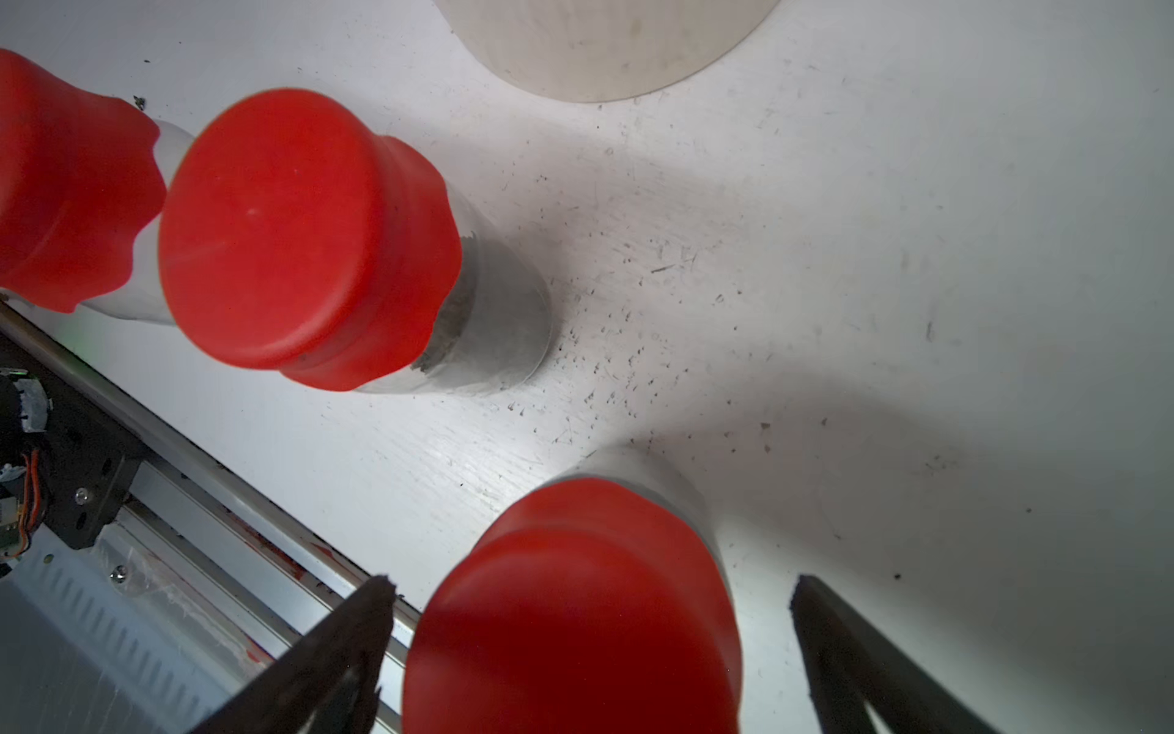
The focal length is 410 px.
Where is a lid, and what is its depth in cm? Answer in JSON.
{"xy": [312, 240], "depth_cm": 9.3}
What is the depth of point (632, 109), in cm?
22.2
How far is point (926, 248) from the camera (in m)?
0.187
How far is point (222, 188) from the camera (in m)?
0.099
